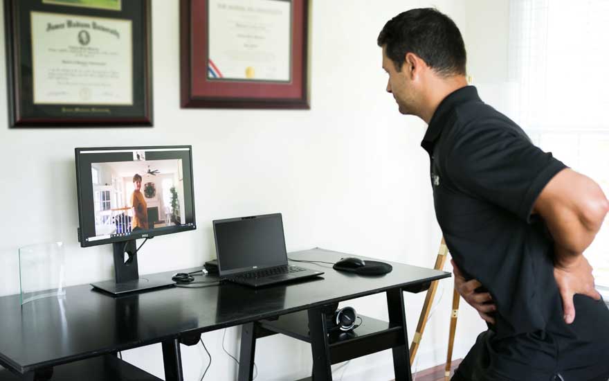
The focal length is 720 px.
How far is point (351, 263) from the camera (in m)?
2.820
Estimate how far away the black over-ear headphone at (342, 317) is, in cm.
274.0
